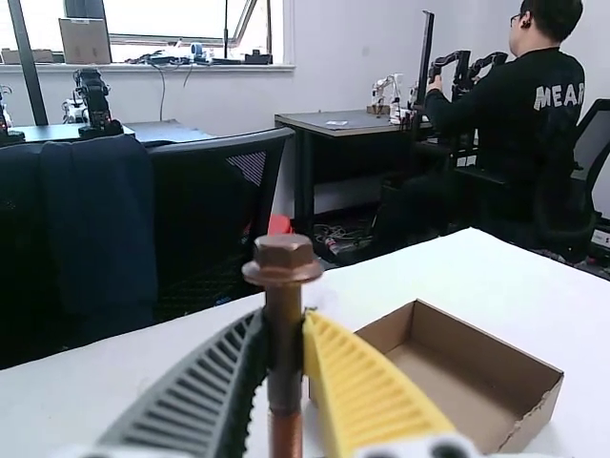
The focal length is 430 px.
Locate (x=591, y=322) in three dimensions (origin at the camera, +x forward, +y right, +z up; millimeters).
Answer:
(503, 333, -107)

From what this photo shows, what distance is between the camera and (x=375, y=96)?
99.78 inches

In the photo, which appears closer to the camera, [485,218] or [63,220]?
[63,220]

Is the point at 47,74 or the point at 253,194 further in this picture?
the point at 47,74

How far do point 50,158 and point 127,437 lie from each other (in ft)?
1.598

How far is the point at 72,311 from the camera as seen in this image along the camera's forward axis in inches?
19.38

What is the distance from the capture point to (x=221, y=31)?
2.339 metres

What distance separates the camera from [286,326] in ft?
0.399

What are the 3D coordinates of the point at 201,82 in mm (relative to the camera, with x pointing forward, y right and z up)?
(2277, -551, 782)

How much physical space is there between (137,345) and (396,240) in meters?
1.915

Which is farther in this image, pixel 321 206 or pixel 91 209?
pixel 321 206

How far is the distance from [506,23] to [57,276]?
2817 mm

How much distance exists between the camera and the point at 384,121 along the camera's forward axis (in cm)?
227.4

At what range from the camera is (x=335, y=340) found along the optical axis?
0.375 ft

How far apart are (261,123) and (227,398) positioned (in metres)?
2.468

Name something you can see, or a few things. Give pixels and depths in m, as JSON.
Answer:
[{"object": "copper bolt", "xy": [283, 286], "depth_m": 0.120}]

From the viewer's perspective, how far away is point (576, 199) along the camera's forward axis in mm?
1673

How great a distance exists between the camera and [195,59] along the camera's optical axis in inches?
89.73
